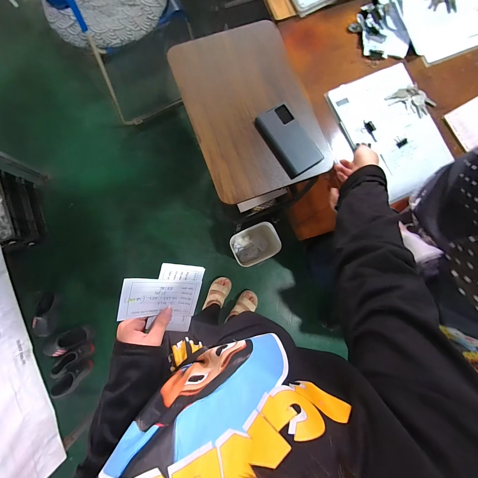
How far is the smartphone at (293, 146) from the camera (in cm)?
55.7
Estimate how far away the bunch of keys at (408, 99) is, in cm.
57.8
